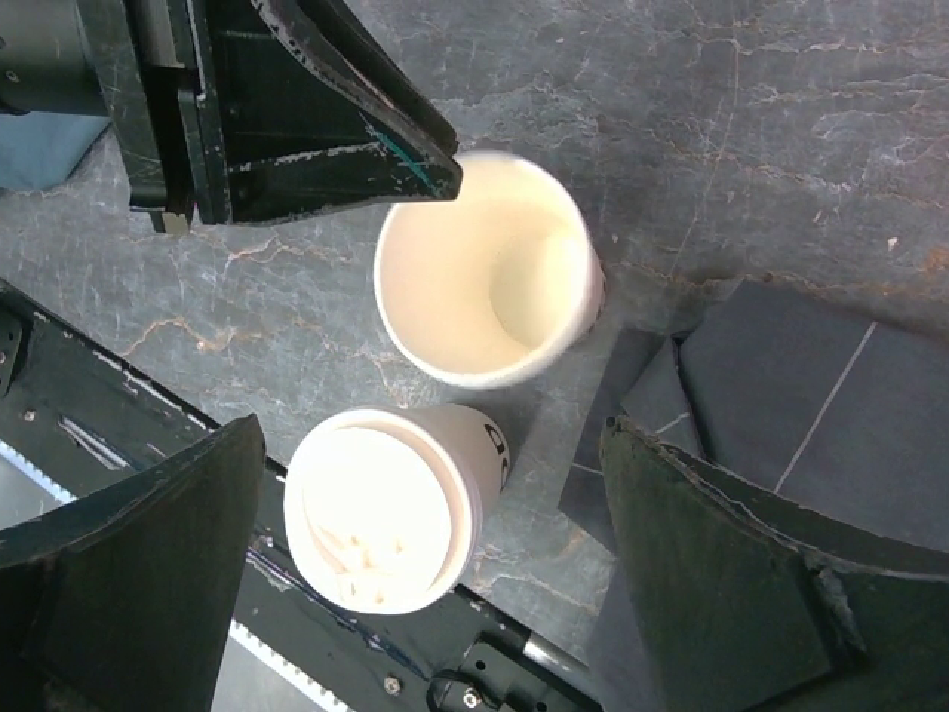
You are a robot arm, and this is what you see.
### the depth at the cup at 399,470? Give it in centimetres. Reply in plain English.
Looking through the camera, the cup at 399,470 is about 25.9 cm away.

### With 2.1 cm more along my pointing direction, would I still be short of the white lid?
yep

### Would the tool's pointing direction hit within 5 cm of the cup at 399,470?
nope

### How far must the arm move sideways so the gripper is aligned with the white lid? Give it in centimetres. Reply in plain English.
For the fingers to line up with the white lid, the hand should shift 2.7 cm to the left.

